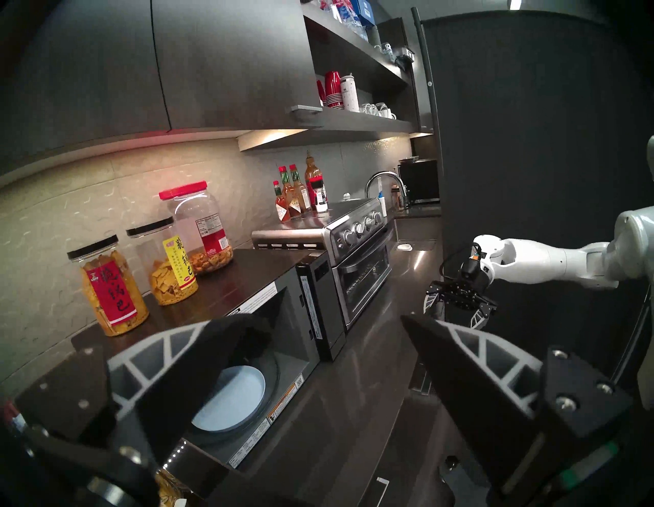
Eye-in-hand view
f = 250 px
(1) pixel [307, 323] vs pixel [299, 148], which is further away
Solution: Pixel [299, 148].
(2) pixel [484, 45] vs pixel [326, 430], which is further away
Solution: Pixel [484, 45].
(3) pixel [157, 155] vs pixel [256, 52], which is further away
Solution: Pixel [157, 155].
